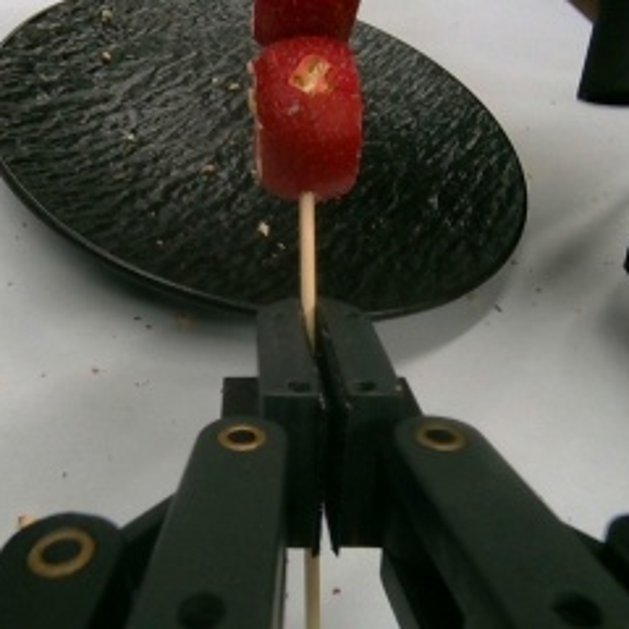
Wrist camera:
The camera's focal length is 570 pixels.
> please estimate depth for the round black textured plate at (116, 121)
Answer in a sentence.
The camera is 21.5 cm from the round black textured plate at (116, 121).
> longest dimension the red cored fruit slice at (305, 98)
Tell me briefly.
Best guess, 2.5 cm.
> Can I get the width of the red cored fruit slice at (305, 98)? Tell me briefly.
Looks like 1.8 cm.
